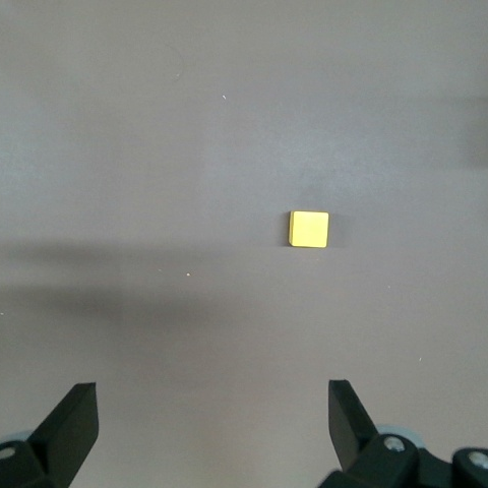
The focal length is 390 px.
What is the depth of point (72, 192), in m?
0.611
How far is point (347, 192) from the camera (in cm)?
60.1
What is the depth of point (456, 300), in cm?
61.3
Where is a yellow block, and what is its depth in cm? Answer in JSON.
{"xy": [308, 226], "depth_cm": 55.8}
